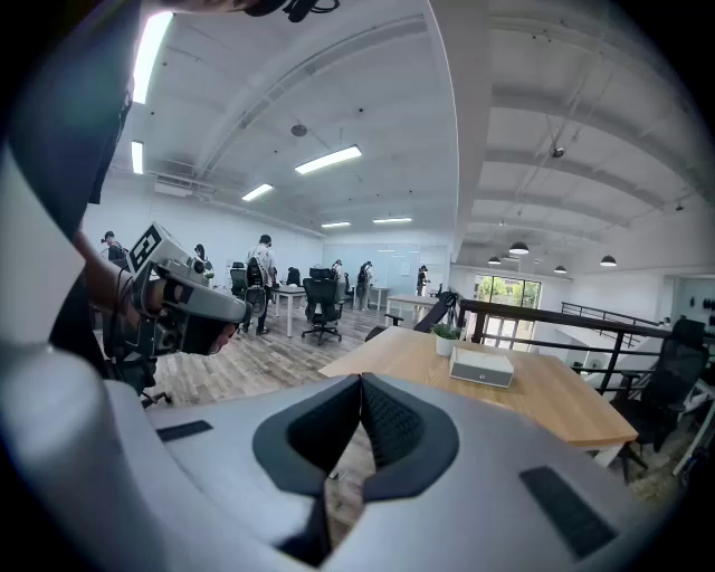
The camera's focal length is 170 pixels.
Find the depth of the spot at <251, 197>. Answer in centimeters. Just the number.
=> 344
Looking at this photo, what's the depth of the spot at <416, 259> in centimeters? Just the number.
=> 553
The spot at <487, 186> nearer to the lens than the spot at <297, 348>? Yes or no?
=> No.
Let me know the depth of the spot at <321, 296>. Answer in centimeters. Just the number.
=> 248
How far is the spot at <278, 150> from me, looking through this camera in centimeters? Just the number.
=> 270
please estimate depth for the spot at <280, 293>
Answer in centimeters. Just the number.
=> 269
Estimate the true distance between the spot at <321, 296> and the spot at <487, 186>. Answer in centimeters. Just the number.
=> 453
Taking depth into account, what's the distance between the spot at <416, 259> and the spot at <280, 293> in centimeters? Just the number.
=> 446
